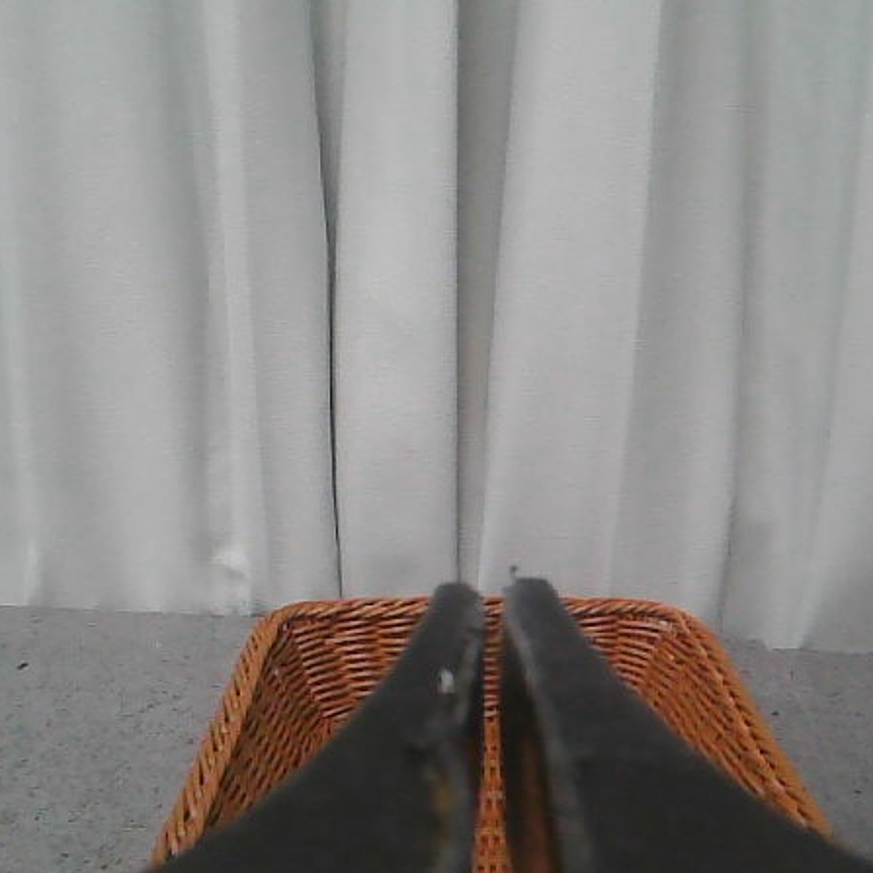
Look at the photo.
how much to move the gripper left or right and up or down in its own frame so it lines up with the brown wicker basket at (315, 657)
91 mm left / 233 mm down
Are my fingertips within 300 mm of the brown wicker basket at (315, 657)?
no
